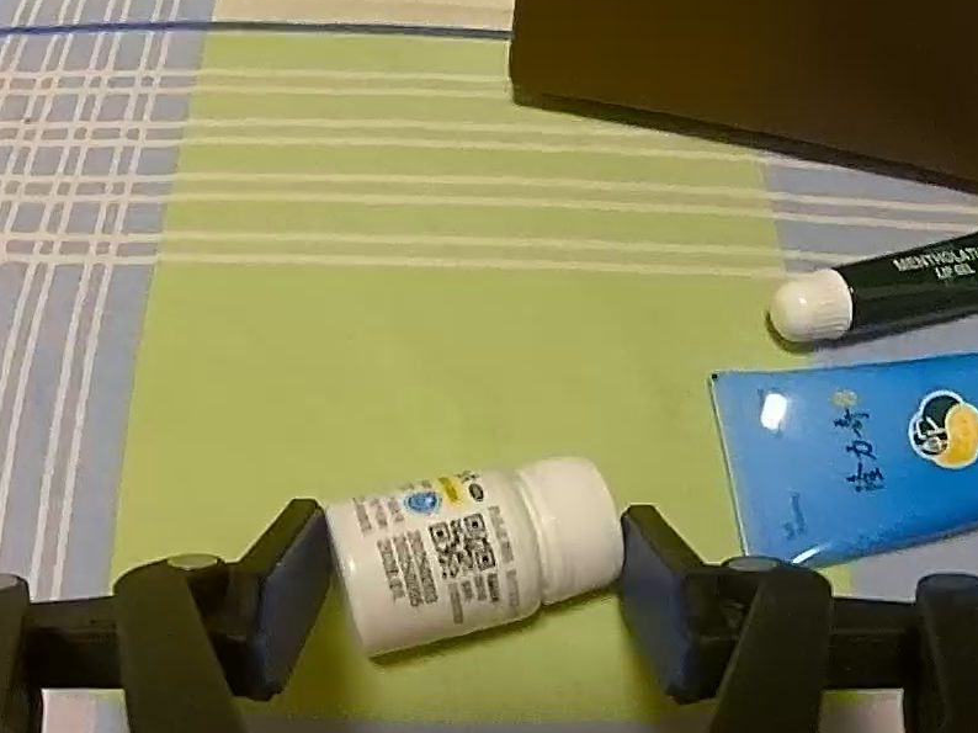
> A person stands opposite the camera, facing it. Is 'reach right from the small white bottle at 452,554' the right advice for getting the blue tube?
no
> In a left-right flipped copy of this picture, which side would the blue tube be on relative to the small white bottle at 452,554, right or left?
left
